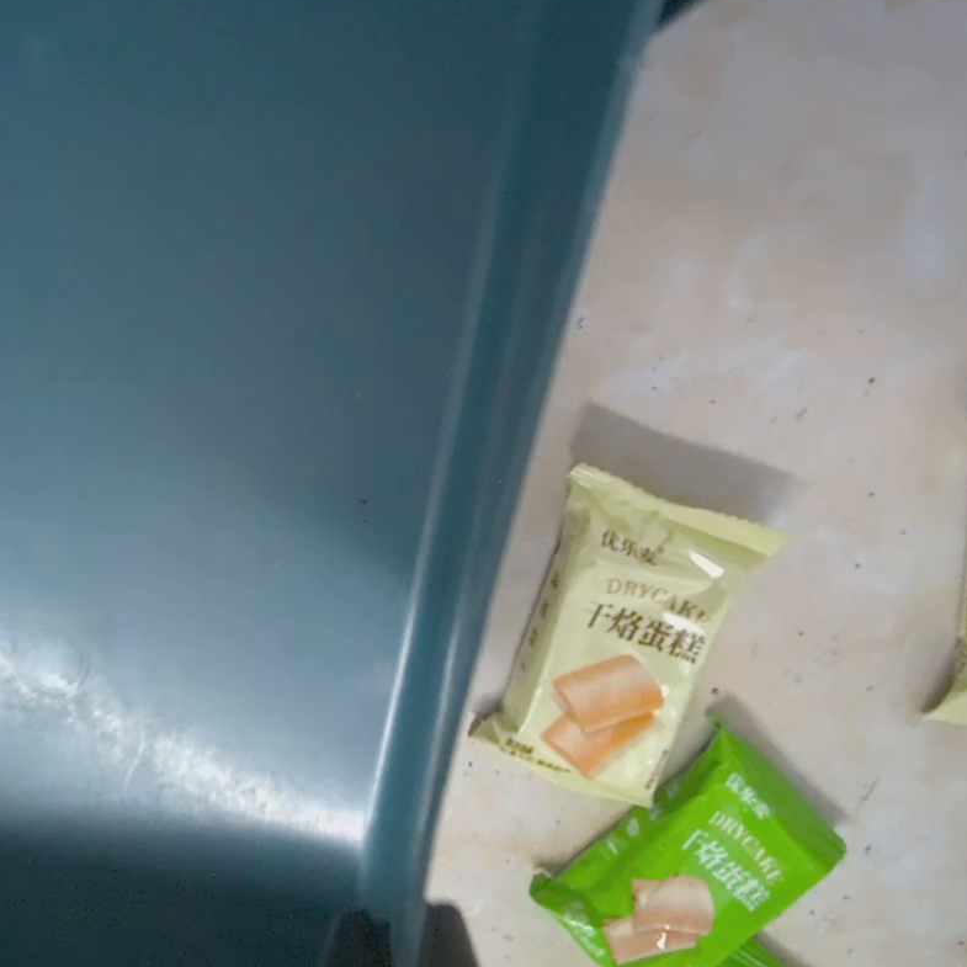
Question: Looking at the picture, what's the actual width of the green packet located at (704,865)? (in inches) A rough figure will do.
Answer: 2

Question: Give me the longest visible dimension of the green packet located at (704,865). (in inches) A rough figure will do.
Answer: 3

